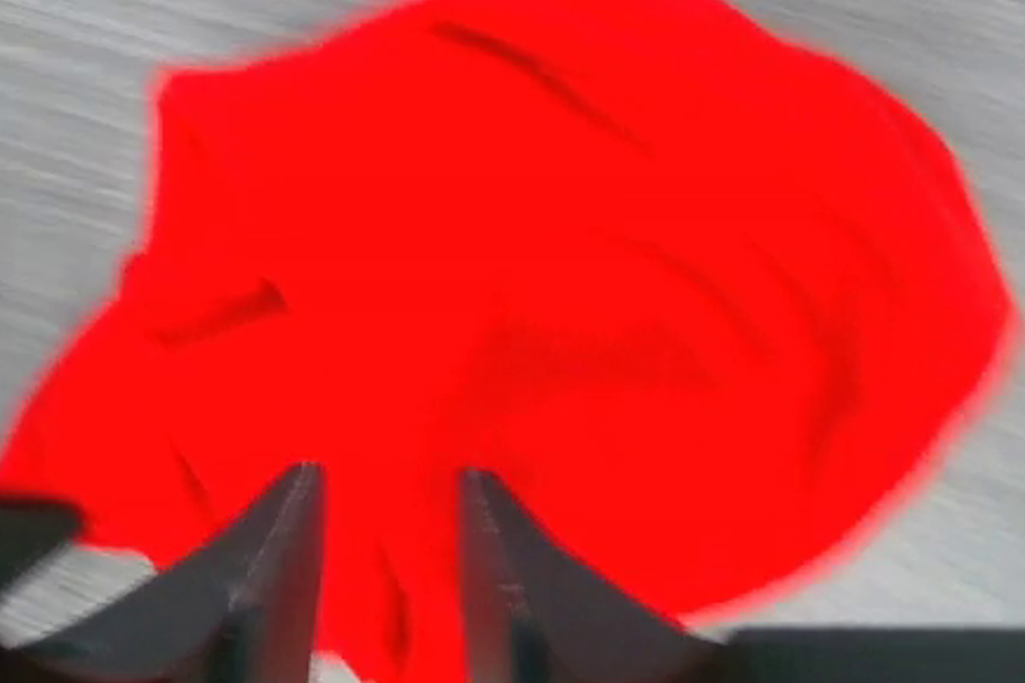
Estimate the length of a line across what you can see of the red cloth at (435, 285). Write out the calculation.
Physical size ~ 22.1 cm
Edges: (157, 143), (873, 509)
Size in pixels = sqrt((873 - 157)**2 + (509 - 143)**2) = 804 px
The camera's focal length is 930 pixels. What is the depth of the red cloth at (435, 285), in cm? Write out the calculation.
Distance = focal length * physical size / size in pixels = 930 * 22.1 / 804 = 25.6 cm
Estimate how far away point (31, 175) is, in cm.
31.9
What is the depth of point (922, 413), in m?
0.243
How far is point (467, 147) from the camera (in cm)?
25.9
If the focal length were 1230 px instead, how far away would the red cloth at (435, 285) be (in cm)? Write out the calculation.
Distance = focal length * physical size / size in pixels = 1230 * 22.1 / 804 = 33.8 cm
